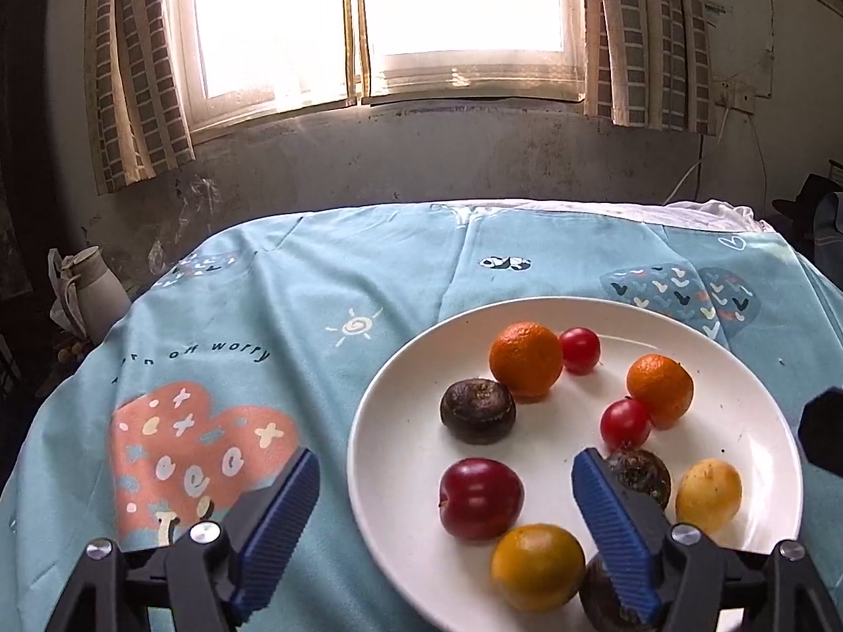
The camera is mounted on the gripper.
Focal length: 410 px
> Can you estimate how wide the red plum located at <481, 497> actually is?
3.7 cm
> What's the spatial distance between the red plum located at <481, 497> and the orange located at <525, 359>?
9.9 cm
